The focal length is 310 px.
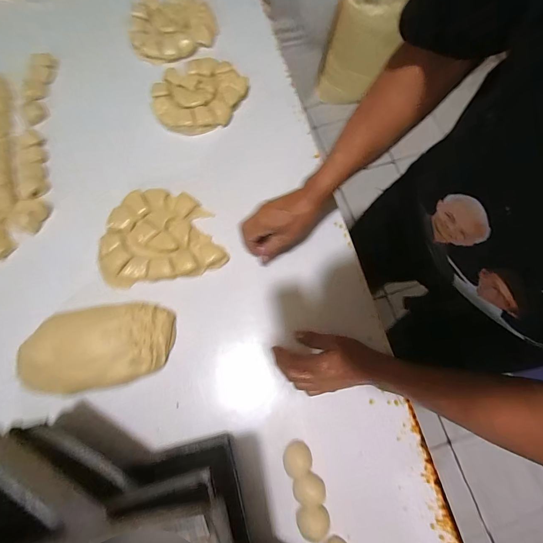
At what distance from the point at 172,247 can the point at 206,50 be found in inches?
18.54

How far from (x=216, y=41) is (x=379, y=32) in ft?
2.958

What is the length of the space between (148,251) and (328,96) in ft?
4.498

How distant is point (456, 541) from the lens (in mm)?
451

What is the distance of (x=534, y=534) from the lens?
112.2 cm

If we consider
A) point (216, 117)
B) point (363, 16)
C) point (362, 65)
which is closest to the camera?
point (216, 117)

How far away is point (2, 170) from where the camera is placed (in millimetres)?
610

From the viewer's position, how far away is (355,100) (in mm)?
1556

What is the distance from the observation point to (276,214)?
1.610 feet

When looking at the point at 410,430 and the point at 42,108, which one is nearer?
the point at 410,430

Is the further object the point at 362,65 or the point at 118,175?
the point at 362,65

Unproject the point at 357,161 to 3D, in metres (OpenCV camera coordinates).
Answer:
(0.118, -0.152, 0.436)

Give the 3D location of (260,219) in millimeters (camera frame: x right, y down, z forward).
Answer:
(-18, -84, 505)

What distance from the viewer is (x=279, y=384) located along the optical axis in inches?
21.52

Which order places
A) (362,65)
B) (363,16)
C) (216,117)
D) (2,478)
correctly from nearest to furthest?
(2,478) → (216,117) → (363,16) → (362,65)

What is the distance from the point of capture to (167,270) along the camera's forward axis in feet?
1.793

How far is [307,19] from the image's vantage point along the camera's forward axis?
1181 millimetres

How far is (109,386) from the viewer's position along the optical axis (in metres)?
0.492

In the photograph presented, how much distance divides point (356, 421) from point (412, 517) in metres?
0.147

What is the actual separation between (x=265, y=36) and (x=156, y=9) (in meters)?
0.257

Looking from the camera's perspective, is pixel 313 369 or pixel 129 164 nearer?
pixel 313 369

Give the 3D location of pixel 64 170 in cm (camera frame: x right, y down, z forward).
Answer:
(-42.9, -20.9, 63.8)

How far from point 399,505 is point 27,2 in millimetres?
1351
